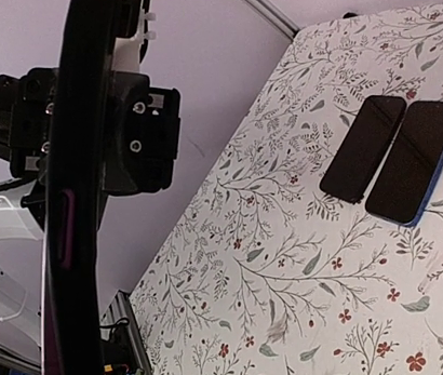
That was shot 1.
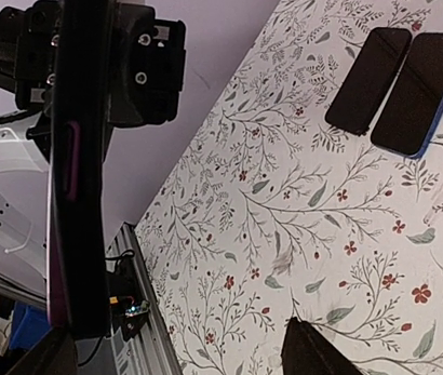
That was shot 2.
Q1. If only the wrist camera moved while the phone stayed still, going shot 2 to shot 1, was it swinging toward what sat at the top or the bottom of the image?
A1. The top.

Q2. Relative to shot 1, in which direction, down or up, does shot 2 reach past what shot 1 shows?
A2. Down.

